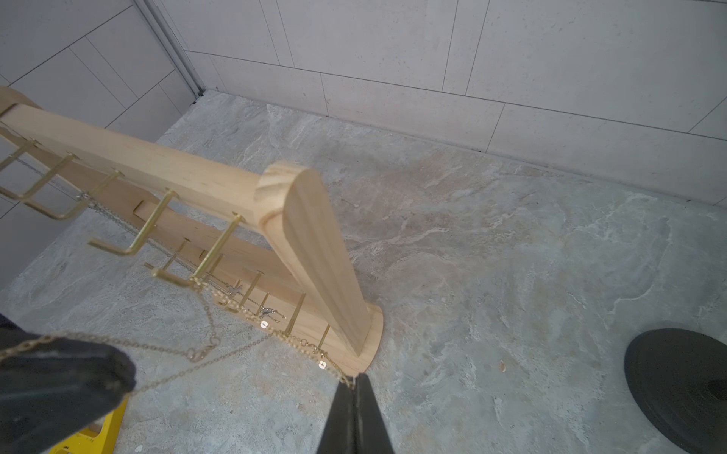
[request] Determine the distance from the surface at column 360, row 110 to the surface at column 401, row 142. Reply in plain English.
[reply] Just about 0.114 meters.
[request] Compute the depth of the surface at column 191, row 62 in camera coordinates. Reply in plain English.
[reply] Approximately 0.637 meters.
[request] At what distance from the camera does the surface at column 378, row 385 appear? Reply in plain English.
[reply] I'd estimate 0.308 meters.
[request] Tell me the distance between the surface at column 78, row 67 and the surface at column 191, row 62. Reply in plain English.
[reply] It comes to 0.214 meters.
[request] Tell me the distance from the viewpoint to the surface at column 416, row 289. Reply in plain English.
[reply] It's 0.351 meters away.
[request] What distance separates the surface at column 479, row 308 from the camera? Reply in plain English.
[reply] That's 0.328 meters.
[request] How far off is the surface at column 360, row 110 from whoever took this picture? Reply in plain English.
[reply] Close to 0.516 meters.
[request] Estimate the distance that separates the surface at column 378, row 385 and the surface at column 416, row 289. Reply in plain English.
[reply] They're about 0.123 meters apart.
